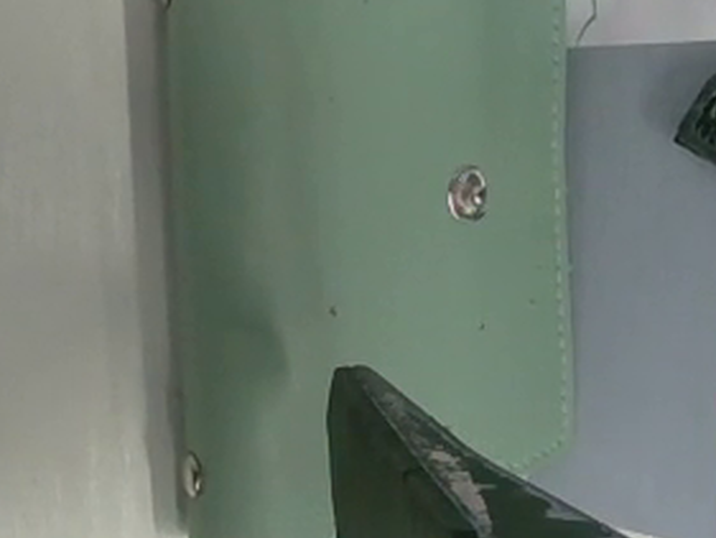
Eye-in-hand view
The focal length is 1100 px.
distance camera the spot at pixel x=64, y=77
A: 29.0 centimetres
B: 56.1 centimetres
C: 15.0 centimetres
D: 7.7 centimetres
C: 15.0 centimetres
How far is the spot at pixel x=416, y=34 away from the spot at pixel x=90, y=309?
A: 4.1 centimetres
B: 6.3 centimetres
B: 6.3 centimetres
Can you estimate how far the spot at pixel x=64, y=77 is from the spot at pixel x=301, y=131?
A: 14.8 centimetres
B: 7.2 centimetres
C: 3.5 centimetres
C: 3.5 centimetres
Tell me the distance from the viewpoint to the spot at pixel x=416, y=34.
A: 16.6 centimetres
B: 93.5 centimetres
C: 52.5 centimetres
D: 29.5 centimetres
A: 16.6 centimetres
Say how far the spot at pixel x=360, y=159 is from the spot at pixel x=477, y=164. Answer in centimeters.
2.3 centimetres.
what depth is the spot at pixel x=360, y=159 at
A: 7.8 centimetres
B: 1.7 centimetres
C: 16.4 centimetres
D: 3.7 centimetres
C: 16.4 centimetres
